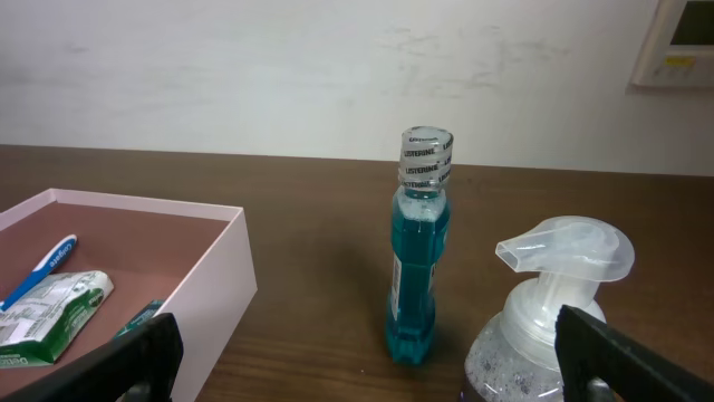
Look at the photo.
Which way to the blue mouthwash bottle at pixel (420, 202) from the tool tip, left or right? right
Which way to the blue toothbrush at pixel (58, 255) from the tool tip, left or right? left
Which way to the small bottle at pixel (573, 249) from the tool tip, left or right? right
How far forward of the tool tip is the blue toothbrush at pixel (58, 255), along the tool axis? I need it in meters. about 0.209 m
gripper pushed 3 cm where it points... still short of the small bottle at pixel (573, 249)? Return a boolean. true
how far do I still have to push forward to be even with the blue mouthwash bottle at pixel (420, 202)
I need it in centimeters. about 12.5 cm
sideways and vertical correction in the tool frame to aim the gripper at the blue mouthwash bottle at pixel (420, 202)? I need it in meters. right by 0.039 m; down by 0.020 m
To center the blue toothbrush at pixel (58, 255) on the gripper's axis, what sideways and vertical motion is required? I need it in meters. left by 0.277 m; down by 0.114 m
